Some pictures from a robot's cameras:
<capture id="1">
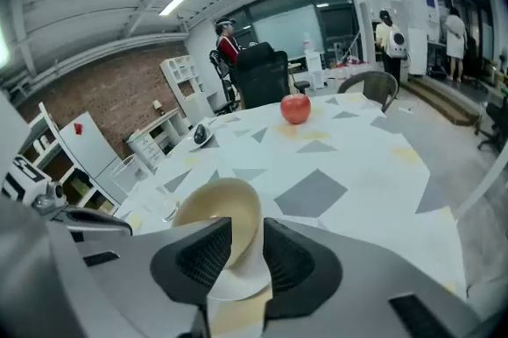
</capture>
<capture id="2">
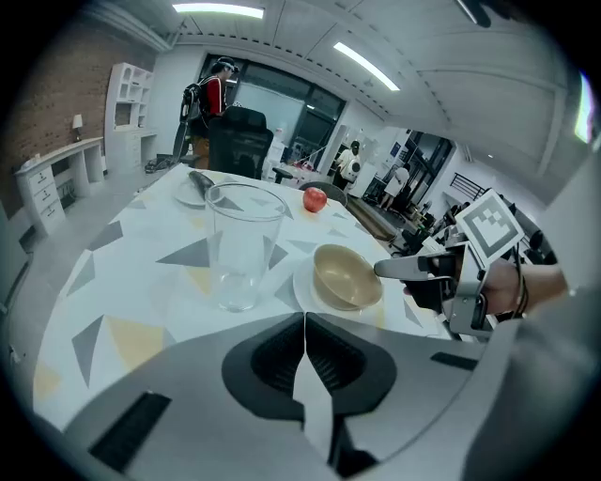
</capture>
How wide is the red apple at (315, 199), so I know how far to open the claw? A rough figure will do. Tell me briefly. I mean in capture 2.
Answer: About 75 millimeters across.
